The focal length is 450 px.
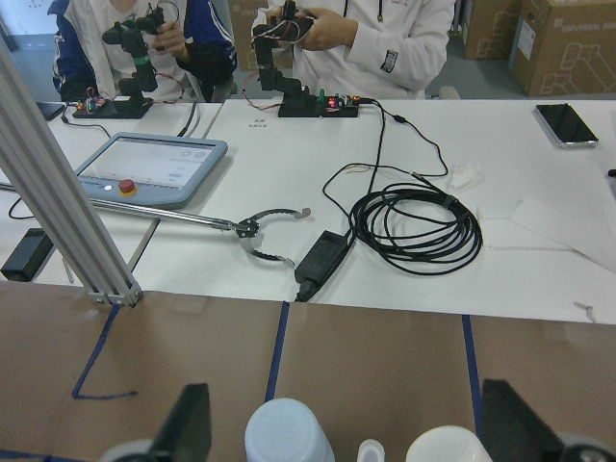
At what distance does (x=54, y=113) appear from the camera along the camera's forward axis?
120.7 cm

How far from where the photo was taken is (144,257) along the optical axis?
0.801 m

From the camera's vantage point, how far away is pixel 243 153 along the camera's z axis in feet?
3.295

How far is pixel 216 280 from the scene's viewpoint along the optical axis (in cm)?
75.0

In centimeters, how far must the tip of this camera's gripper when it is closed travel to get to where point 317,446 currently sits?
20.7

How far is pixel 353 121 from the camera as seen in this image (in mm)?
1062

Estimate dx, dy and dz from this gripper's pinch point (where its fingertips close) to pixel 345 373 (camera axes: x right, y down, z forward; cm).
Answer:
(3.0, 11.4, 37.7)

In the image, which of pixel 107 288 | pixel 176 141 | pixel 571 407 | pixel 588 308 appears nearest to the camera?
pixel 571 407

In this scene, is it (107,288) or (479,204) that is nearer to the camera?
(107,288)

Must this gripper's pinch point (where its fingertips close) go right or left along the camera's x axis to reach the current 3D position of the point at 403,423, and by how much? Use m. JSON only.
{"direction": "right", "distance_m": 0.091}

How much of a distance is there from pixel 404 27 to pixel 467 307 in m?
0.912

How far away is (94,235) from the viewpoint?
0.536 m

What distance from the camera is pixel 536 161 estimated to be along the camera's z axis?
2.954ft

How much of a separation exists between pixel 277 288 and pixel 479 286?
12.58 inches

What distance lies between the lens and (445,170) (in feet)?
2.968

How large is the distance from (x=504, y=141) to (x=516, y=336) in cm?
54.1

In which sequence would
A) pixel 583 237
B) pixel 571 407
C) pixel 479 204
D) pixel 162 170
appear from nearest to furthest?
pixel 571 407
pixel 583 237
pixel 479 204
pixel 162 170

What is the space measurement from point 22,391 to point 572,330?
0.685 metres

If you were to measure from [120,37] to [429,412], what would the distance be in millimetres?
1030

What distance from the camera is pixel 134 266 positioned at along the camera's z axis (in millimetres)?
788

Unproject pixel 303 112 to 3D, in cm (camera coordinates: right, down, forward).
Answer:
(-1.6, -29.0, 109.1)

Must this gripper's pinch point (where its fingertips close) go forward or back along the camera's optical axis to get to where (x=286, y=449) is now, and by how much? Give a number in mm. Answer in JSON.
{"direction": "forward", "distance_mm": 169}

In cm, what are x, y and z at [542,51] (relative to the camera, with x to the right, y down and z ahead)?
(117.9, -91.2, 226.4)

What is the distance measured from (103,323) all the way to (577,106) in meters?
1.073

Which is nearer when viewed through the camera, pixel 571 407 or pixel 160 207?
pixel 571 407

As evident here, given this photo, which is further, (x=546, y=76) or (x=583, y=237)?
(x=546, y=76)

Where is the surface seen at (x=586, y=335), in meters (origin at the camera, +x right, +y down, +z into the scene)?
(0.338, 0.128, 0.545)
